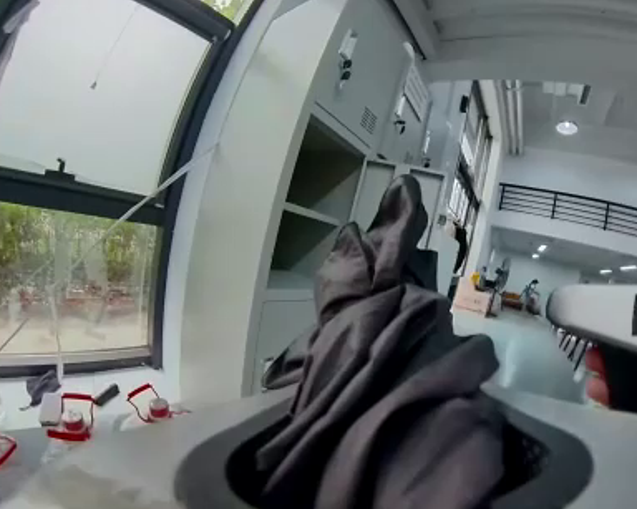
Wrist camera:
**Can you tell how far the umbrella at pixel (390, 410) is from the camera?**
2.7 inches

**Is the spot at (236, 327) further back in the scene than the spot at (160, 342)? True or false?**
False

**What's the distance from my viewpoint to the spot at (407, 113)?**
32.6 inches

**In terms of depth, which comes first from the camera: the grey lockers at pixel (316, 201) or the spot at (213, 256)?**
The spot at (213, 256)

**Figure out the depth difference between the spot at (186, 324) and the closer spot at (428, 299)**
28.5 inches

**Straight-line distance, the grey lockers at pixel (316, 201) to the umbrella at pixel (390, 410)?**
32.6 inches

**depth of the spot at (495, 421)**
2.5 inches

